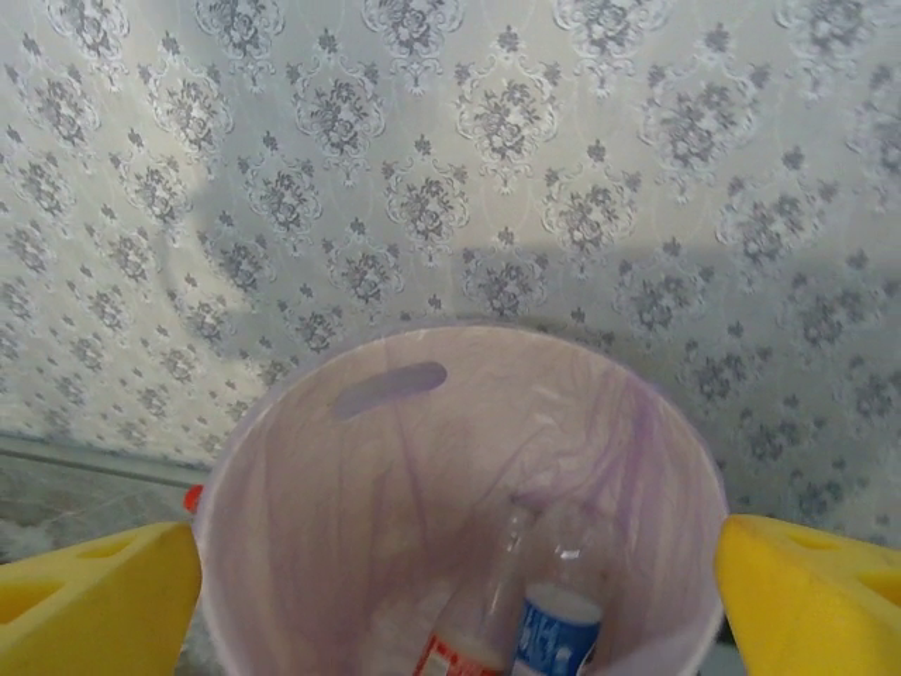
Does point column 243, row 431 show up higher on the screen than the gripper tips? Yes
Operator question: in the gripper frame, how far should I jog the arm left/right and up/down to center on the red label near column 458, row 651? 0.4 cm right / 30.7 cm down
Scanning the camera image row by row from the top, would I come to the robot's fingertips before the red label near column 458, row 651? Yes
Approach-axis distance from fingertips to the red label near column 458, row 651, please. Around 19.6 cm
